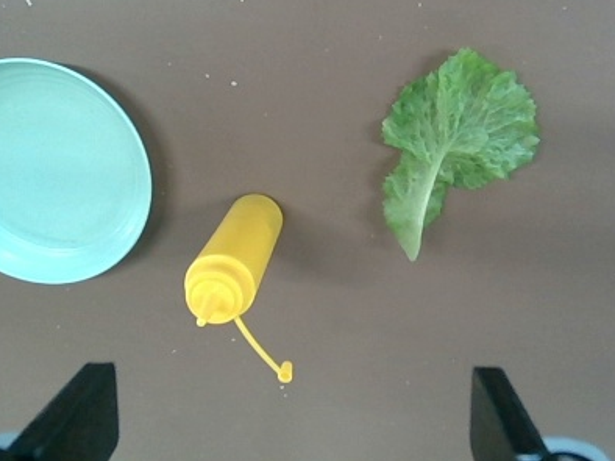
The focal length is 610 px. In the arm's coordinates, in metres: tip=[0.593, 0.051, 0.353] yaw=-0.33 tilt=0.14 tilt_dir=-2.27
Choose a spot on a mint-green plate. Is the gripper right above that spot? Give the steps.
Mint-green plate: pixel (35, 169)
Going straight down, the gripper lands at: (343, 128)
Offset right in the picture: about -0.269 m
Offset up in the picture: about -0.036 m
Picture right, in the arm's axes = (cos(yaw), sin(yaw)) = (cos(-0.33), sin(-0.33)) = (0.946, -0.324)
Picture up, in the arm's axes = (-sin(yaw), cos(yaw)) = (0.324, 0.946)
Move = offset right * picture right + offset up * picture up = -0.269 * (0.946, -0.324) + (-0.036) * (0.324, 0.946) = (-0.266, 0.053) m
New position = tip + move = (0.593, 0.051) + (-0.266, 0.053) = (0.327, 0.104) m
Distance to move = sqrt((-0.266)^2 + 0.053^2) = 0.271 m
Lined up (within 0.02 m)? 0.271 >= 0.02, so no
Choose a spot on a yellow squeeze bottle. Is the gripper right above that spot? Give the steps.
Yellow squeeze bottle: pixel (222, 282)
Going straight down, the gripper lands at: (343, 128)
Offset right in the picture: about -0.073 m
Offset up in the picture: about -0.071 m
Picture right, in the arm's axes = (cos(yaw), sin(yaw)) = (cos(-0.33), sin(-0.33)) = (0.946, -0.324)
Picture up, in the arm's axes = (-sin(yaw), cos(yaw)) = (0.324, 0.946)
Move = offset right * picture right + offset up * picture up = -0.073 * (0.946, -0.324) + (-0.071) * (0.324, 0.946) = (-0.092, -0.044) m
New position = tip + move = (0.593, 0.051) + (-0.092, -0.044) = (0.501, 0.007) m
Distance to move = sqrt((-0.092)^2 + (-0.044)^2) = 0.102 m
Lined up (within 0.02 m)? 0.102 >= 0.02, so no
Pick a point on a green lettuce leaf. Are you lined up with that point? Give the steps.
Green lettuce leaf: pixel (462, 122)
Going straight down, the gripper lands at: (343, 128)
Offset right in the picture: about 0.096 m
Offset up in the picture: about 0.010 m
Picture right, in the arm's axes = (cos(yaw), sin(yaw)) = (cos(-0.33), sin(-0.33)) = (0.946, -0.324)
Picture up, in the arm's axes = (-sin(yaw), cos(yaw)) = (0.324, 0.946)
Move = offset right * picture right + offset up * picture up = 0.096 * (0.946, -0.324) + 0.010 * (0.324, 0.946) = (0.094, -0.022) m
New position = tip + move = (0.593, 0.051) + (0.094, -0.022) = (0.687, 0.029) m
Distance to move = sqrt(0.094^2 + (-0.022)^2) = 0.097 m
Lined up (within 0.02 m)? 0.097 >= 0.02, so no
